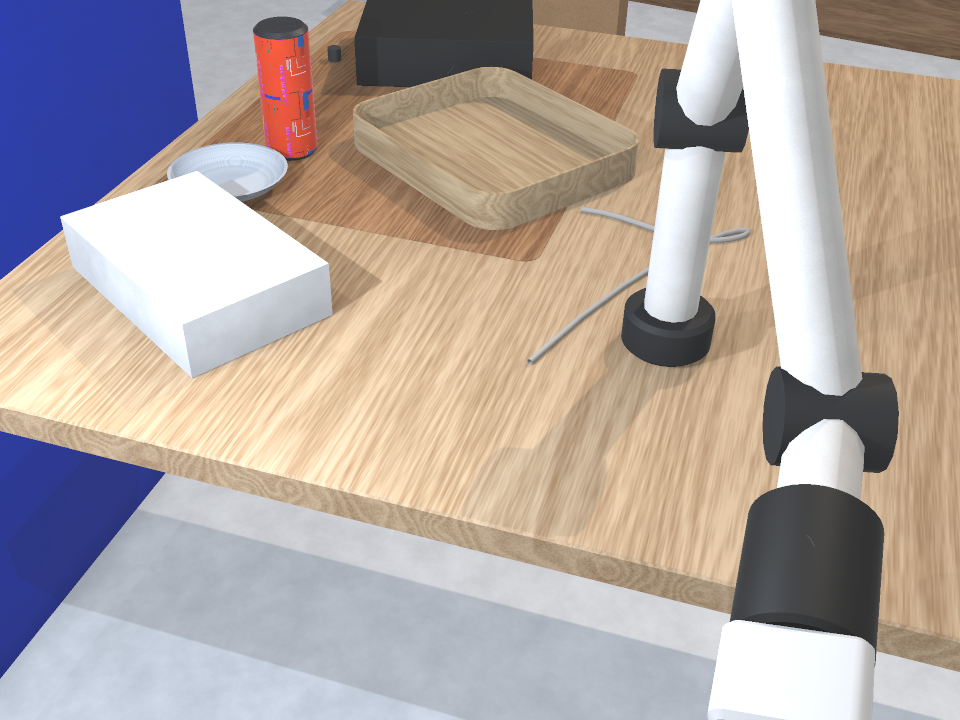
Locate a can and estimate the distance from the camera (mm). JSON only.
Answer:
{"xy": [286, 86], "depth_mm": 1047}

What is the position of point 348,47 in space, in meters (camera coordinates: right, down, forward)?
(-0.166, -0.394, 1.348)

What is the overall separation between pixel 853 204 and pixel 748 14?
0.554 meters

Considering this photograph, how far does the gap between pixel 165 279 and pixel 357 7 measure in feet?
2.523

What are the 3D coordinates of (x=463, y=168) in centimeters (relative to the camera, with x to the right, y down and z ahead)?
(-1.7, -19.5, 108.8)

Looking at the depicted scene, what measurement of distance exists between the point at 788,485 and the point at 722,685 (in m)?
0.114

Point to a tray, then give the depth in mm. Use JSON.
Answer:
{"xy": [495, 146], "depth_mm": 1129}

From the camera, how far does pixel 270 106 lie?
1.063 m

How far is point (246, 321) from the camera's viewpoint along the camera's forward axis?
0.823m

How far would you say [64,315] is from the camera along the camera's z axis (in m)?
0.876

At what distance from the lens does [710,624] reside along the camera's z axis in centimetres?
159.6

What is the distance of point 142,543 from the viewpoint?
170.1cm

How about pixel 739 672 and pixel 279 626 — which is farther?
pixel 279 626

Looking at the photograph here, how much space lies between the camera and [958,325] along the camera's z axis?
2.921ft

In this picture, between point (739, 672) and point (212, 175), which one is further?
point (212, 175)

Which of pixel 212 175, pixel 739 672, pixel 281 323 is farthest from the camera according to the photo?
pixel 212 175

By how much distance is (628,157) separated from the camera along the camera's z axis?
1058 mm

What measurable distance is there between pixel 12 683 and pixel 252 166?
0.876 meters

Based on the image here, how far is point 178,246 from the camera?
2.843ft
